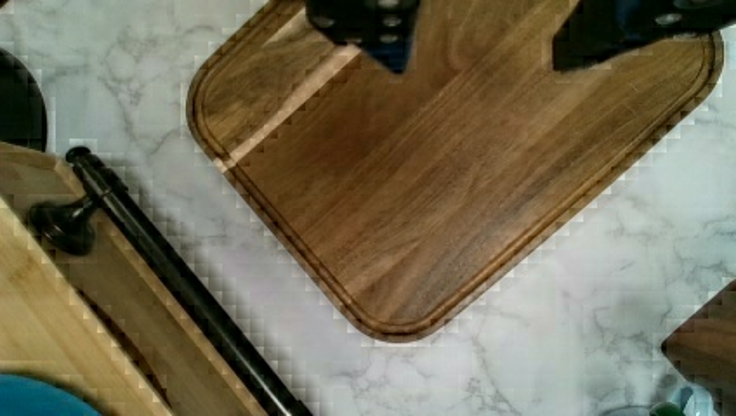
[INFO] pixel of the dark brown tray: <433, 191>
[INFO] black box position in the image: black box not found
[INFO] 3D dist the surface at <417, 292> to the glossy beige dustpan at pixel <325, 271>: not found
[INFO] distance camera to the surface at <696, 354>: 39.7 cm
